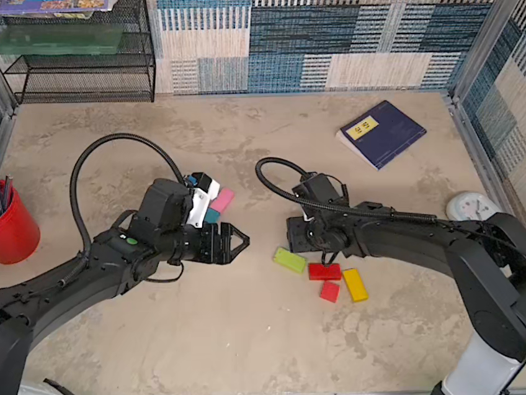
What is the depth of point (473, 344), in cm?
56.5
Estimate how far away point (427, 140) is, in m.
1.14
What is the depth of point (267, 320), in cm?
87.1
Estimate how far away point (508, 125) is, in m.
1.08
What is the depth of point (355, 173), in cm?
110.0
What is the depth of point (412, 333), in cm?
85.7
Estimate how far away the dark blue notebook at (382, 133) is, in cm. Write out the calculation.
Physical size ~ 13.3 cm
Edges: (365, 112), (399, 154)
Size in the image = sqrt((399 - 365)**2 + (154 - 112)**2) = 54 px
Focal length ~ 470 px
Depth = focal length * physical size / size in the image = 470 * 13.3 / 54 = 115.8 cm
